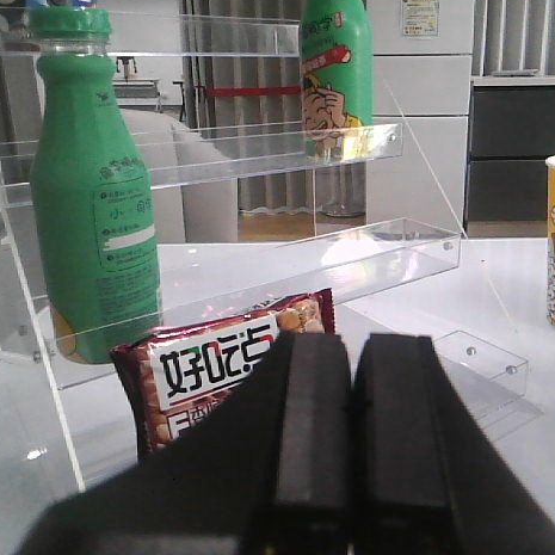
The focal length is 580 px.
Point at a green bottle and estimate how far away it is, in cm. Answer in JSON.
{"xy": [90, 178], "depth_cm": 32.3}
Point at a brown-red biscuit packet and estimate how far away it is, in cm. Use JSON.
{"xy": [180, 370], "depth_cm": 32.6}
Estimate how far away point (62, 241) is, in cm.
33.1
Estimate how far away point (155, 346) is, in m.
0.32
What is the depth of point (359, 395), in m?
0.10
